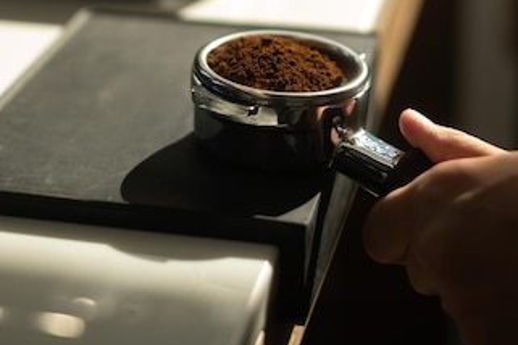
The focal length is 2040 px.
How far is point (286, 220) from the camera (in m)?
0.774
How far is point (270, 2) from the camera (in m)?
1.026
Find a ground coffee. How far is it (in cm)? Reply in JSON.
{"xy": [275, 63], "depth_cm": 82.5}
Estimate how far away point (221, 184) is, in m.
0.801
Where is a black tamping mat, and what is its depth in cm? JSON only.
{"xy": [137, 149], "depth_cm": 83.0}
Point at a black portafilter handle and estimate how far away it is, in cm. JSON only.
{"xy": [376, 162], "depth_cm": 78.1}
